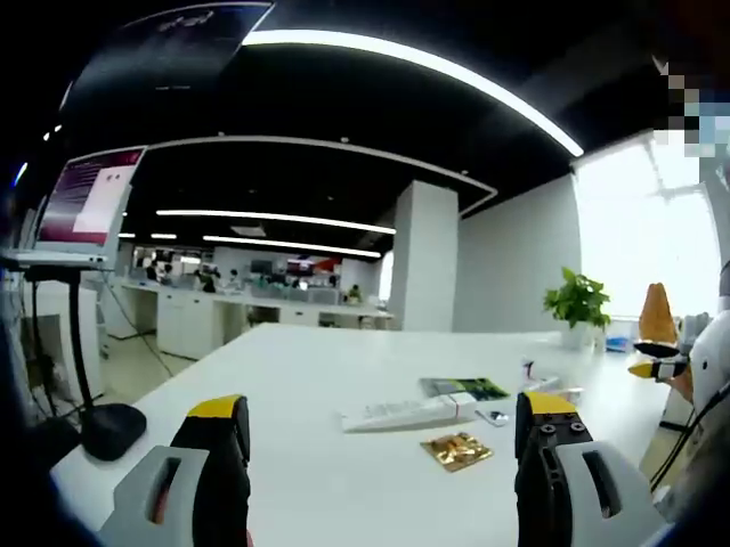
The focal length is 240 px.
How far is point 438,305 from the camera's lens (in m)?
3.153

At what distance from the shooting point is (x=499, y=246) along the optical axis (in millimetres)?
3315

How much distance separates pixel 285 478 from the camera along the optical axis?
6.06 inches

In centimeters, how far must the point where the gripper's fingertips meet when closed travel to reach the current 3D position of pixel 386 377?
38.7

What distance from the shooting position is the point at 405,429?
27.5 centimetres

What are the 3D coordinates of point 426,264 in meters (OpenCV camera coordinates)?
(0.653, -0.320, 3.134)

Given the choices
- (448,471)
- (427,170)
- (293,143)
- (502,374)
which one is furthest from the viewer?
(427,170)

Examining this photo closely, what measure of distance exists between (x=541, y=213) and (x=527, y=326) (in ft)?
4.802

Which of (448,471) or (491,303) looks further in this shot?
(491,303)

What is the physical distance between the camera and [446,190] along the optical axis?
3247mm

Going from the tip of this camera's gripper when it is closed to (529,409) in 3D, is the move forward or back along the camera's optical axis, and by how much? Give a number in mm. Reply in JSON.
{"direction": "back", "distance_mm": 45}

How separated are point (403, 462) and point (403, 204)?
361.9 centimetres

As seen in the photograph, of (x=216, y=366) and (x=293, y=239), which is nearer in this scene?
(x=216, y=366)

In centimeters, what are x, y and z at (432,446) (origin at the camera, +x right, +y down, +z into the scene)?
(6.5, 18.1, 23.2)

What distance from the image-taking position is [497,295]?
3251mm

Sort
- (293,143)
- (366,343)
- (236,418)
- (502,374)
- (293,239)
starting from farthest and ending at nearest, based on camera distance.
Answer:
(293,239)
(293,143)
(366,343)
(502,374)
(236,418)

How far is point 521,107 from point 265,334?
238.1 centimetres

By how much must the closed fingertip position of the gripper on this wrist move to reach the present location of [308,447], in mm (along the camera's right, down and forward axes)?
(-70, 119, 88)

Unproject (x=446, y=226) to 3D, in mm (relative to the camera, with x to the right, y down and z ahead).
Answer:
(984, -885, 3220)

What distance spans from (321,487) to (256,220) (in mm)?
5580

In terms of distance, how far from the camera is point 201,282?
3.164 m

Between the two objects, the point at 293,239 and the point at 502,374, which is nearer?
the point at 502,374

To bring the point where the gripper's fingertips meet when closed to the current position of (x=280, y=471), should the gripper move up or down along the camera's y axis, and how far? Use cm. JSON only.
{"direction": "down", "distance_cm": 11.6}

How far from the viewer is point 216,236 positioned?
4.644m

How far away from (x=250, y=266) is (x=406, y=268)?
12.399ft

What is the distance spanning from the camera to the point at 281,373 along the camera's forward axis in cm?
43.8

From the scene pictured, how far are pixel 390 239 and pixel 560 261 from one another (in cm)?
354.2
